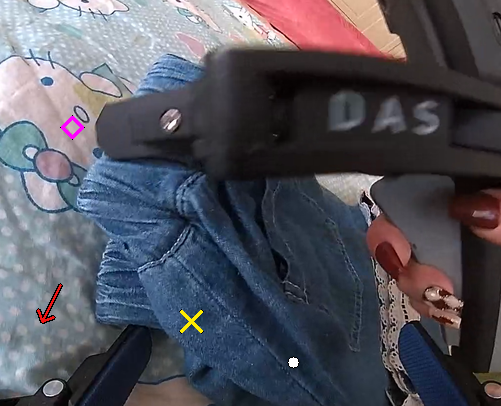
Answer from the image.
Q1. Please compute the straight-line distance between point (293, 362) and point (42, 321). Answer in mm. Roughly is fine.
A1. 86 mm

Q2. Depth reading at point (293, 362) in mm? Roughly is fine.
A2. 93 mm

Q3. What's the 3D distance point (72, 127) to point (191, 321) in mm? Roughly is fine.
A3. 99 mm

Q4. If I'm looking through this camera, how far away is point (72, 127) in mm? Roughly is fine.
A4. 117 mm

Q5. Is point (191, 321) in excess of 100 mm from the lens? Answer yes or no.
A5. No

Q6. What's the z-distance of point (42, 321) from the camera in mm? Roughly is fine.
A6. 75 mm

